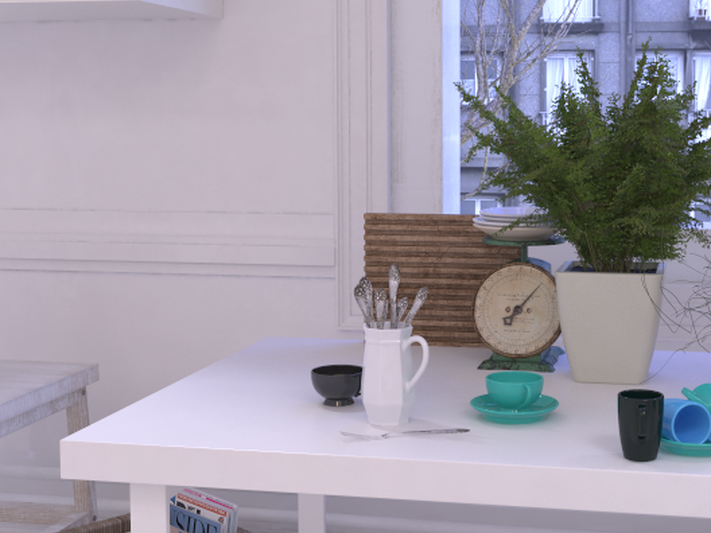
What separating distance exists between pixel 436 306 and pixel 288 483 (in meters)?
0.72

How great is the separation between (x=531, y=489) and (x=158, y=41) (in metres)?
1.51

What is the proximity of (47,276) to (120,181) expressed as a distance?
27 centimetres

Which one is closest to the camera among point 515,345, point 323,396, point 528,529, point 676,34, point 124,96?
point 323,396

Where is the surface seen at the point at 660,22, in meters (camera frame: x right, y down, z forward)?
(1.43, -1.14, 5.44)

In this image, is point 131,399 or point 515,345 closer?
point 515,345

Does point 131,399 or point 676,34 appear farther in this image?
point 676,34

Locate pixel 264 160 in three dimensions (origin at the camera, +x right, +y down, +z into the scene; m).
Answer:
(-0.19, -0.22, 2.53)

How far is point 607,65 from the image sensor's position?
5.54 meters

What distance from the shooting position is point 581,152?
67.8 inches

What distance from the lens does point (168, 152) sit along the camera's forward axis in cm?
259

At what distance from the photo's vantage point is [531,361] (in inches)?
76.2

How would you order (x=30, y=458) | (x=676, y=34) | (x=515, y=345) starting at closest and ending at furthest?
1. (x=515, y=345)
2. (x=30, y=458)
3. (x=676, y=34)

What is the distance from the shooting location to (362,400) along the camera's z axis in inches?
63.1

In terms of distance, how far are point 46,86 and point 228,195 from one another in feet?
1.56

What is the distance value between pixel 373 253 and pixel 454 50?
24.0 inches

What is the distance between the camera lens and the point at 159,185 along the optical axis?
2.60 m

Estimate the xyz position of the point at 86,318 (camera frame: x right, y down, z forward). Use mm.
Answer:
(-581, 110, 2686)

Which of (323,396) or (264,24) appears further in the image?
(264,24)

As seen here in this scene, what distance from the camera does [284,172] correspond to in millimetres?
2517

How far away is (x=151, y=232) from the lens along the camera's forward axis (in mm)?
2606

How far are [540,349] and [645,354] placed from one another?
20 centimetres

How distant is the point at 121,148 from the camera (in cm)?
261
